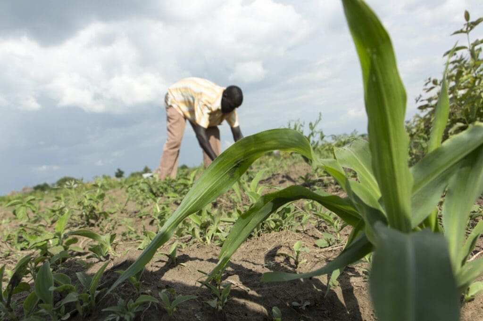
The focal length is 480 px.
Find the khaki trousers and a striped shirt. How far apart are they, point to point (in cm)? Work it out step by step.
Khaki trousers: at (176, 144), depth ≈ 469.9 cm
Striped shirt: at (199, 102), depth ≈ 446.4 cm
Offset in the image plane ≈ 45.9 cm
Depth offset = 469.9 − 446.4 = 23.5 cm
Total distance = √(offset in the image plane² + depth offset²) = √(45.9² + 23.5²) = 51.6 cm
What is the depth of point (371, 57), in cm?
136.0
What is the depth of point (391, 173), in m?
1.433
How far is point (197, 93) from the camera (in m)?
4.499
